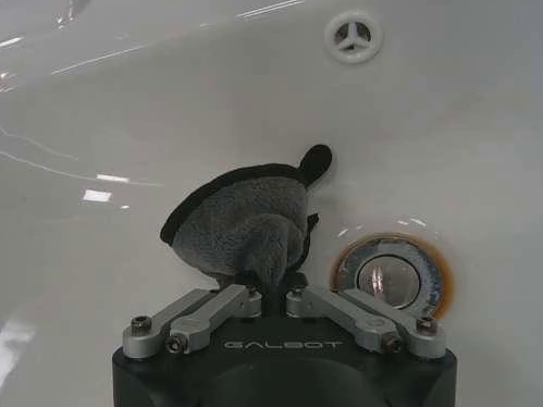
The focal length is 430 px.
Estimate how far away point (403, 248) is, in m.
0.248
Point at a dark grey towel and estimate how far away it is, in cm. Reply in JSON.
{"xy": [244, 222], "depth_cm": 19.7}
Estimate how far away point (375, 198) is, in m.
0.261
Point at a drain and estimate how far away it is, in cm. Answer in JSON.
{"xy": [394, 267], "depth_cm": 24.6}
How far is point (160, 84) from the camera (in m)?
0.258
